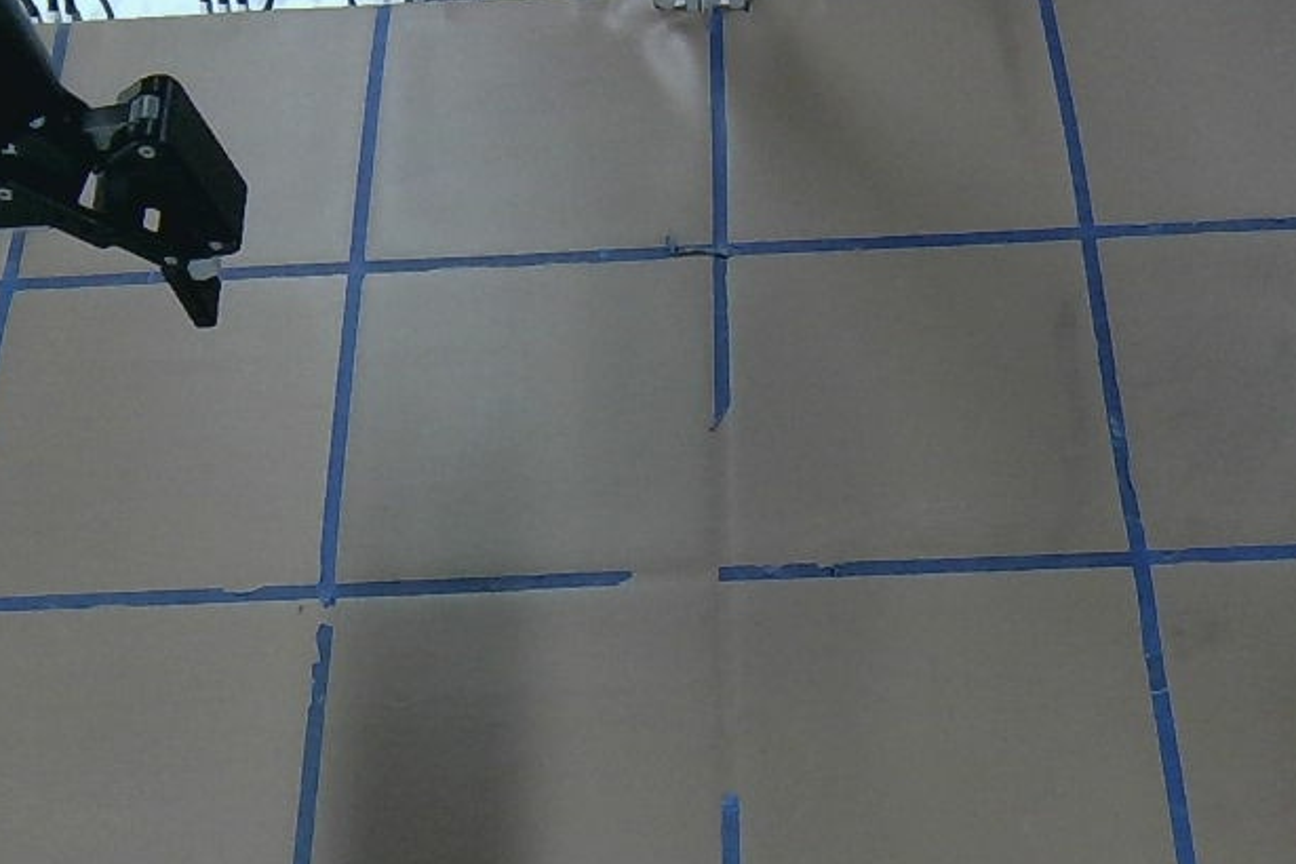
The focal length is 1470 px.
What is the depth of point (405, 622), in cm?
87.9
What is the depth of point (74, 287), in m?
0.997
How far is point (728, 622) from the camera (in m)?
0.870
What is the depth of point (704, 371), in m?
0.945
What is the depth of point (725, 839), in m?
0.817
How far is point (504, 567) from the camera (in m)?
0.897
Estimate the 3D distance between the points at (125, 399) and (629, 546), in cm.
35.1
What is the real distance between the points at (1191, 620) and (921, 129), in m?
0.393
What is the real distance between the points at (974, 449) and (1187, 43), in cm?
36.8
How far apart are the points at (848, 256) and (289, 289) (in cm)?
37.5
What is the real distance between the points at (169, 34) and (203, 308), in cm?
66.9
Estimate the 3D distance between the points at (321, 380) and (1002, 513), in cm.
44.3
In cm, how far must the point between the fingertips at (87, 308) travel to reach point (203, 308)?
5.1
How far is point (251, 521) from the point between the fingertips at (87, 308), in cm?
36.8
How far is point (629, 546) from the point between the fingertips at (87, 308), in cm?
39.8
